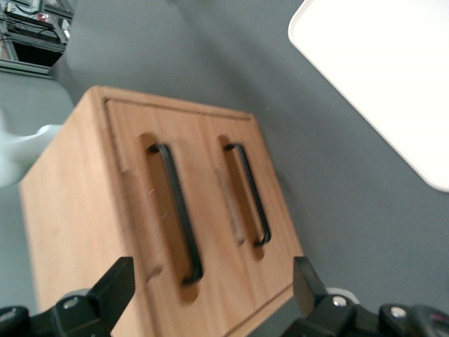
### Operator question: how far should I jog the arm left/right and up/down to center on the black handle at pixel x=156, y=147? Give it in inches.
The offset is 3.1 inches left and 2.2 inches up.

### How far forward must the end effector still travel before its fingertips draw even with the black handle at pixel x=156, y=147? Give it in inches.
The black handle at pixel x=156, y=147 is 7.4 inches ahead.

